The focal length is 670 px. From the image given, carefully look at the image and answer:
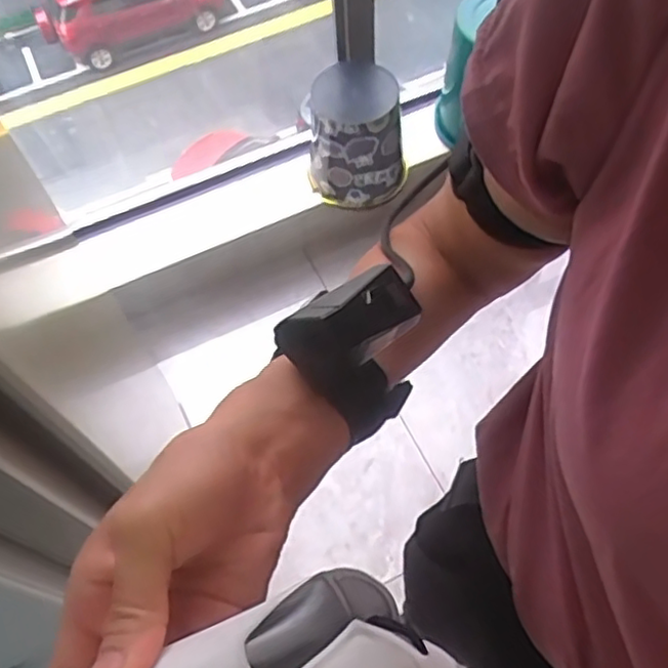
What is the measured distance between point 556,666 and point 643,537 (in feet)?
0.53

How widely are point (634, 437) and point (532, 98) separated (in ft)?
0.39

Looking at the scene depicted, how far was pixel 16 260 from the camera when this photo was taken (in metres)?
1.43

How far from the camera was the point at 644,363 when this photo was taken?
0.21 m

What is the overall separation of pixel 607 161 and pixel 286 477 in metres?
0.16

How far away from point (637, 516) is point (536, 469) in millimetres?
123

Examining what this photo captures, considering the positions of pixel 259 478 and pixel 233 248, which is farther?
pixel 233 248

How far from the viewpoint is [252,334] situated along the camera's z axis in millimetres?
1813

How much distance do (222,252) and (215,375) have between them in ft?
1.29

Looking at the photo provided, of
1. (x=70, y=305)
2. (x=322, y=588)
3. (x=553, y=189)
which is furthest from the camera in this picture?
(x=70, y=305)

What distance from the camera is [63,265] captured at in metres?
1.45

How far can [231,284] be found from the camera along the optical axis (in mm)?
1652

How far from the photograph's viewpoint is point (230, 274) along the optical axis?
63.66 inches

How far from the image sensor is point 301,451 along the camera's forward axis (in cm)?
27.7

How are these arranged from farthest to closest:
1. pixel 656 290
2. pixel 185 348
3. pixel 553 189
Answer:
pixel 185 348, pixel 553 189, pixel 656 290

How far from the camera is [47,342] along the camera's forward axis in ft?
4.70

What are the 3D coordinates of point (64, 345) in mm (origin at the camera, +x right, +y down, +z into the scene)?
(-594, 26, 1473)

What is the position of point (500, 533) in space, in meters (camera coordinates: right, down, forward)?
(0.092, 0.110, 0.371)

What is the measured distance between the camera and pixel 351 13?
140.0 centimetres

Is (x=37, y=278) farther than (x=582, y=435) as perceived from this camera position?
Yes

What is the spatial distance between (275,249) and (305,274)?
142 millimetres

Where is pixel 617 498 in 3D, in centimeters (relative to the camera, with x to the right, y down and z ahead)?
(9.3, 5.4, 22.1)

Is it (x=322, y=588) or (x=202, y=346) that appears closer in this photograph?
(x=322, y=588)
